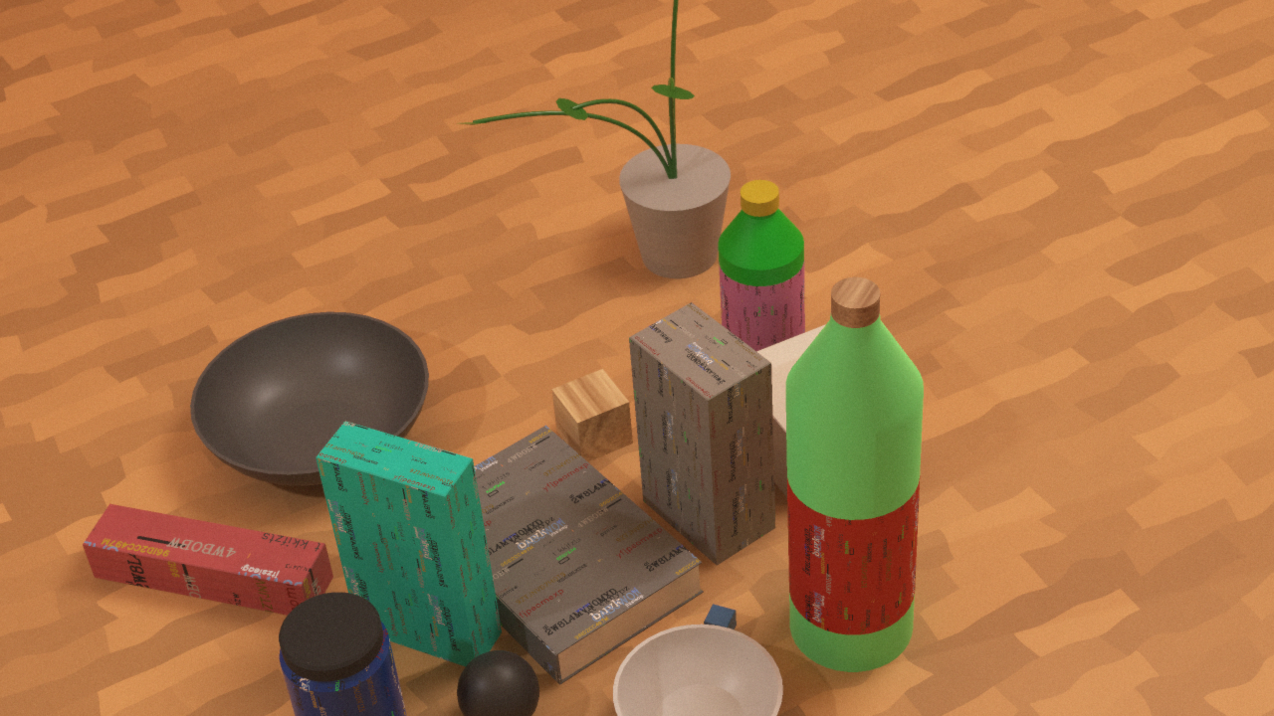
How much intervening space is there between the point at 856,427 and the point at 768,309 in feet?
1.138

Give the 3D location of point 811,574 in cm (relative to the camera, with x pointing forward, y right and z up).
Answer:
(134.3, 11.8, -14.6)

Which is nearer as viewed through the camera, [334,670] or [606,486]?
[334,670]

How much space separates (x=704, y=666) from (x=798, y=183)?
1.896ft

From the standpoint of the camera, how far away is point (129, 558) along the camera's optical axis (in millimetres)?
1476

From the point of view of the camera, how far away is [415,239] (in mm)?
1793

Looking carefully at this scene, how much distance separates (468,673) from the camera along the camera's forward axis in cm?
135.0

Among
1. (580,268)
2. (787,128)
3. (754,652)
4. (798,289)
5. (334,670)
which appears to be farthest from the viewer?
(787,128)

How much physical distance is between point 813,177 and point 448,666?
2.076 ft

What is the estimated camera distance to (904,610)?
1.374 meters

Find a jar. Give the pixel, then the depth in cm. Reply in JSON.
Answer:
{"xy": [338, 658], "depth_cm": 128.2}

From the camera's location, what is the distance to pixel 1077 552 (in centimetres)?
146.3

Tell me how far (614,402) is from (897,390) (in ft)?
1.173

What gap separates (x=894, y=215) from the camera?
1.775 meters

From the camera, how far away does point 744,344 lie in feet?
4.602

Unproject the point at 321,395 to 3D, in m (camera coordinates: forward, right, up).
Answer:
(1.637, -0.259, -0.031)

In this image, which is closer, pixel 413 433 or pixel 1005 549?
pixel 1005 549

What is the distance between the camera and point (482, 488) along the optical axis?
1505 millimetres
